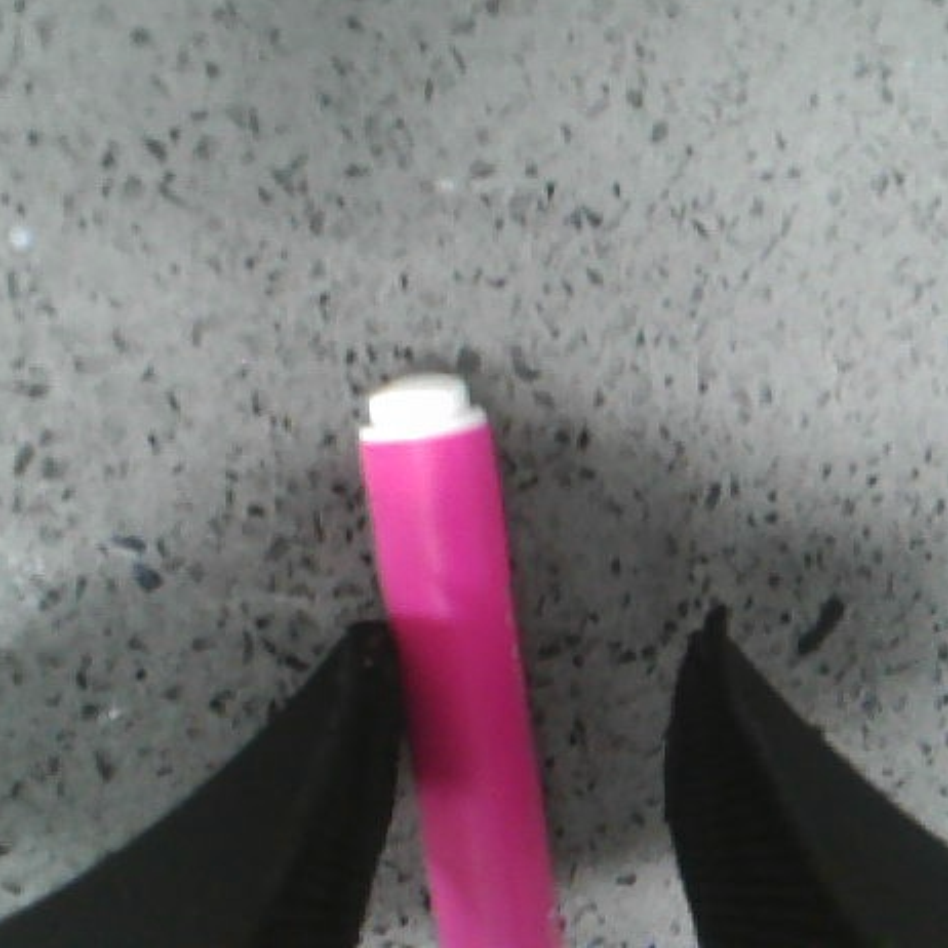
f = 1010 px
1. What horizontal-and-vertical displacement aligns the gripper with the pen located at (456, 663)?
0.9 cm to the left, 0.8 cm up
